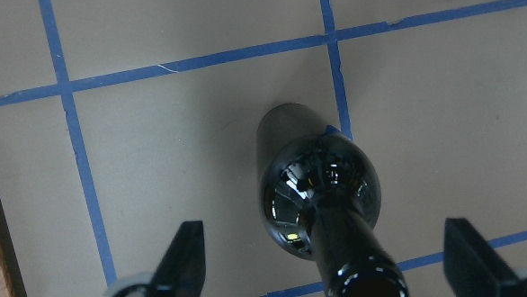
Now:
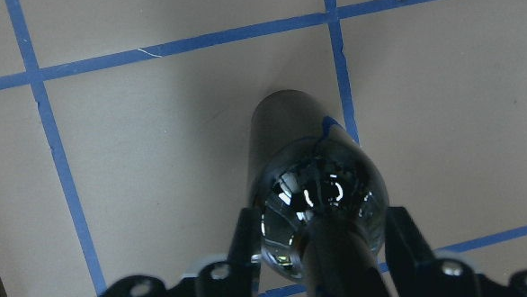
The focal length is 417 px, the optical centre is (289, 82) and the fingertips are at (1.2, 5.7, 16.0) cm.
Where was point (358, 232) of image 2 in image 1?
[356, 210]
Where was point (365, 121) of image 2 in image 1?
[360, 133]
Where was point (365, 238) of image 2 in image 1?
[362, 215]
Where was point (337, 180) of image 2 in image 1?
[337, 169]
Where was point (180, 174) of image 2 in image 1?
[191, 179]
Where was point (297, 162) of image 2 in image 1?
[301, 154]
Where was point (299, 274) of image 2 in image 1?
[306, 246]
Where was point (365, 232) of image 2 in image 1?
[362, 211]
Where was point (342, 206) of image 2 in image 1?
[341, 184]
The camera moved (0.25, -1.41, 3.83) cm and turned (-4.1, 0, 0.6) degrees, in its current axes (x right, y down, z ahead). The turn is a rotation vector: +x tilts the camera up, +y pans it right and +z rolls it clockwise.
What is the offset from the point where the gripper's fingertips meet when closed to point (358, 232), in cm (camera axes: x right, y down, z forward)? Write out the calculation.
Match in image 1: (356, 210)
Lens distortion: small
Corrected for the turn = (356, 210) rotated by (4.1, 0, -0.6) degrees = (356, 177)
Parallax in y = 177 - 232 = -55 px
Pixels from centre = 177 - 82 = 95 px
Depth = (focal length * move down - pixels from centre * move ahead) / parallax = (417 * (-1.41) - 95 * 3.83) / (-55) = (-587.97 - 363.85) / (-55) = -951.82 / (-55) = 17.3 cm
Right of the camera = (x - centre x) * depth / focal length = (358 - 289) * 17.3 / 417 = 2.9 cm
Down from the camera = (y - centre y) * depth / focal length = (232 - 82) * 17.3 / 417 = 6.2 cm
From the fingertips = (right, down, depth) - fingertips = (2.9, 6.2, 17.3) - (1.2, 5.7, 16.0) = (1.7, 0.5, 1.3) cm
Between the fingers? maybe
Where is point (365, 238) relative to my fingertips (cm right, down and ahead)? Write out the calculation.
Match in image 1: (362, 215)
Lens distortion: small
Corrected for the turn = (362, 215) rotated by (4.1, 0, -0.6) degrees = (362, 182)
Parallax in y = 182 - 238 = -56 px
Pixels from centre = 182 - 82 = 100 px
Depth = (focal length * move down - pixels from centre * move ahead) / parallax = (417 * (-1.41) - 100 * 3.83) / (-56) = (-587.97 - 383) / (-56) = -970.97 / (-56) = 17.3 cm
Right of the camera = (x - centre x) * depth / focal length = (365 - 289) * 17.3 / 417 = 3.2 cm
Down from the camera = (y - centre y) * depth / focal length = (238 - 82) * 17.3 / 417 = 6.5 cm
From the fingertips = (right, down, depth) - fingertips = (3.2, 6.5, 17.3) - (1.2, 5.7, 16.0) = (2.0, 0.8, 1.3) cm
Between the fingers? maybe
